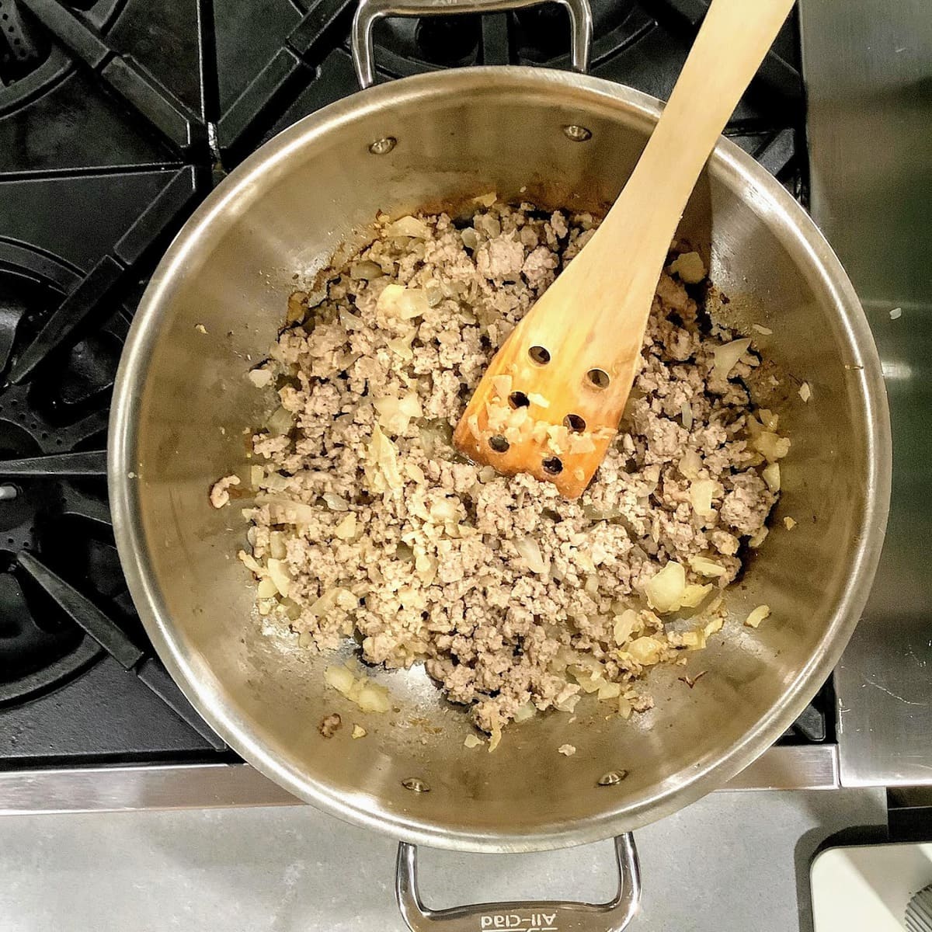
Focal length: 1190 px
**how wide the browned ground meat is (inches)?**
Approx. 8.4 inches.

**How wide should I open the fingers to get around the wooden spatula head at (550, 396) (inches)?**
Approx. 2.2 inches.

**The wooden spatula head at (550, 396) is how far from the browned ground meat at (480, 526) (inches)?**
Approx. 2.4 inches.

